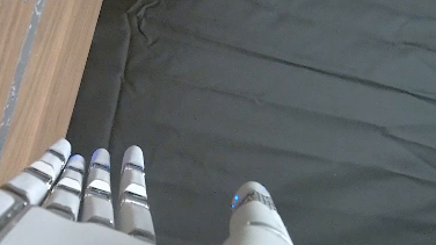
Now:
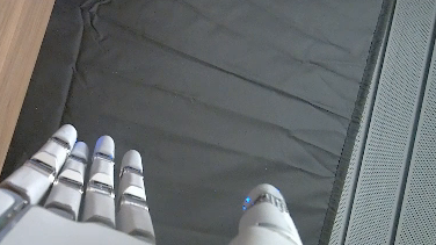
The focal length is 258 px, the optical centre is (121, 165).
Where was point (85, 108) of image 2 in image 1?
[135, 119]
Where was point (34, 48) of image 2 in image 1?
[81, 58]
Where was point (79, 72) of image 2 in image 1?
[128, 81]
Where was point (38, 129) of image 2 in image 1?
[86, 146]
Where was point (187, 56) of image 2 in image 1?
[248, 52]
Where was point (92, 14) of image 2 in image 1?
[139, 18]
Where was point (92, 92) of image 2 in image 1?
[142, 100]
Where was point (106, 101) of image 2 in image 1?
[158, 109]
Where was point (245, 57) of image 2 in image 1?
[319, 46]
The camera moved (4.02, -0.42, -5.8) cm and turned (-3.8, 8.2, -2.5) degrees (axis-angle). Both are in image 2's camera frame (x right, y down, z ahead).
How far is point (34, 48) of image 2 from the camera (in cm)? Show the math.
In image 1: (81, 58)
Lens distortion: small, but non-square pixels can throw off triangulation
Estimated depth ~ 49.5 cm
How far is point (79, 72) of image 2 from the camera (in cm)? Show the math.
In image 1: (128, 81)
Lens distortion: small, but non-square pixels can throw off triangulation
Estimated depth ~ 56.4 cm
